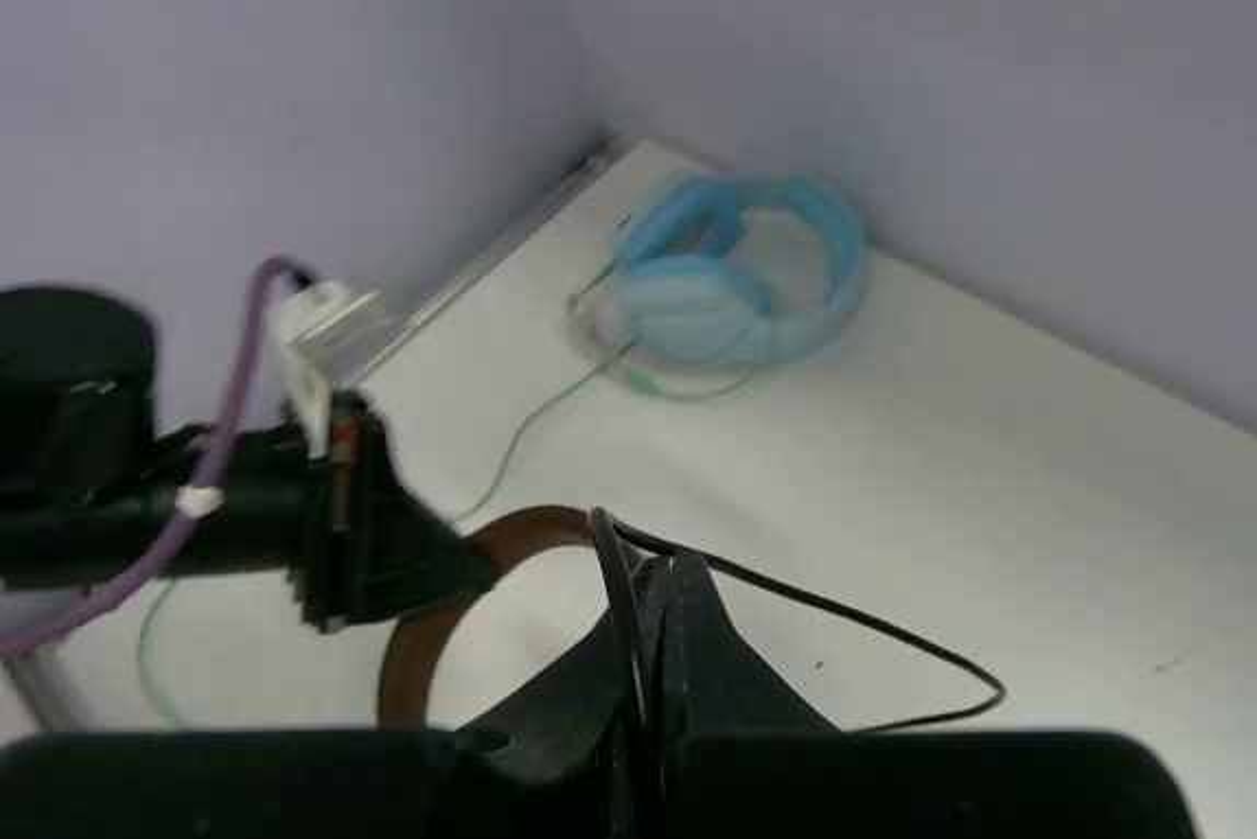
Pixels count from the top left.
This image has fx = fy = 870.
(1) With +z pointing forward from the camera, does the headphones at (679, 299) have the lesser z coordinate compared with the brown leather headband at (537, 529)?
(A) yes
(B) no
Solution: B
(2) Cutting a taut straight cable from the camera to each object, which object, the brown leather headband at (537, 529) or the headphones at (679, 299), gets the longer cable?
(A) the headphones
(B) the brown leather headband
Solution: A
